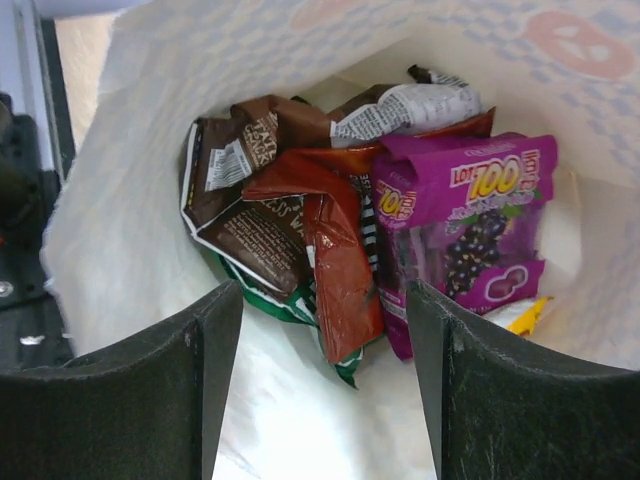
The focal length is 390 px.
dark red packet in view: Yes.
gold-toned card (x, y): Not in frame.
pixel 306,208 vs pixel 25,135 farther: Pixel 25,135.
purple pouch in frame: Yes.
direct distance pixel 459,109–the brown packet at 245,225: 18.1 cm.
